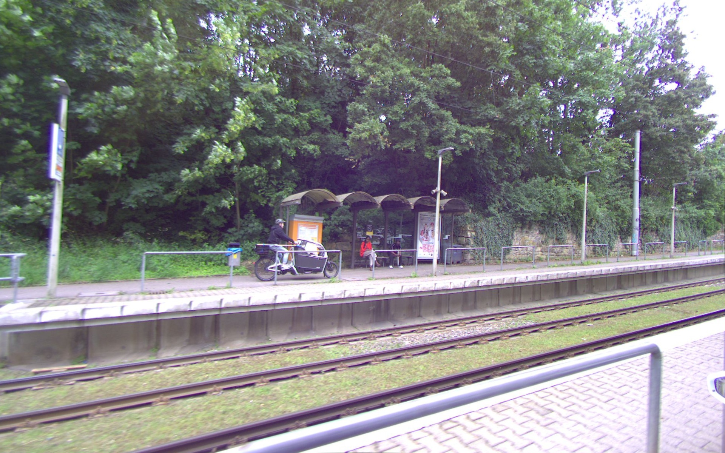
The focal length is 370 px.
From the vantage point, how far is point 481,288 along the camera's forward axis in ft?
43.0

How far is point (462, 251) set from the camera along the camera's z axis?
1698 centimetres

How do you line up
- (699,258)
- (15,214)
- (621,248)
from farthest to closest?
(621,248), (699,258), (15,214)

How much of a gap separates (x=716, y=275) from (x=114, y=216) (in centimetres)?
3012

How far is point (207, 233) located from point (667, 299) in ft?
58.9

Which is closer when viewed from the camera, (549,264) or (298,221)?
(298,221)

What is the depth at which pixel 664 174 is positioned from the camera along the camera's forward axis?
2482 centimetres

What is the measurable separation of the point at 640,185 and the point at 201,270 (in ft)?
99.0

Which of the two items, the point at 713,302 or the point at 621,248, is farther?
the point at 621,248

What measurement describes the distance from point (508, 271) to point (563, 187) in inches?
401

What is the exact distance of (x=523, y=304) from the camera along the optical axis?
13233 mm

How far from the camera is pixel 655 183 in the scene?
29.6m

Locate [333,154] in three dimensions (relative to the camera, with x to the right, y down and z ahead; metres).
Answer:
(-1.60, -3.59, 18.56)

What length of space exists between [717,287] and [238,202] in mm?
21286

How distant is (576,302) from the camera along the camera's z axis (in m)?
13.5

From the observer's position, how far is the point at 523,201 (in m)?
18.6

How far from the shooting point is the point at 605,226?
2271cm

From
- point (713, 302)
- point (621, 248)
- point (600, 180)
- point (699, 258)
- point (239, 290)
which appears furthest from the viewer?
point (600, 180)

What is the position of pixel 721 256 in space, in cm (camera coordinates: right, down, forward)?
(2180, 162, 2274)

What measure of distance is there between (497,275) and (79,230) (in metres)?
14.8

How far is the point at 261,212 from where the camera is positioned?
17.0 m

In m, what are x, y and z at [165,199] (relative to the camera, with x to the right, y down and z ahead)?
(-6.91, -1.00, 12.85)
